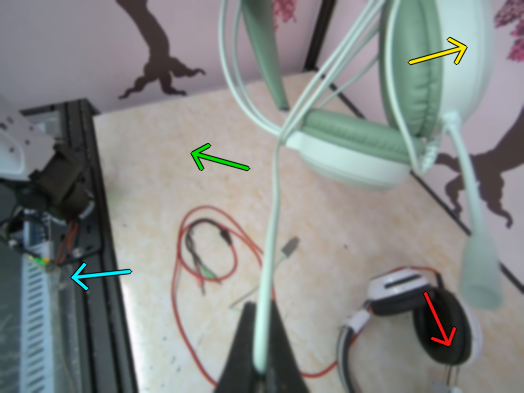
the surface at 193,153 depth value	53cm
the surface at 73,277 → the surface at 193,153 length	31cm
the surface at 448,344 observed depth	34cm
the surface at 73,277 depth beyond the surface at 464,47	25cm
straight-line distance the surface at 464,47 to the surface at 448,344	39cm
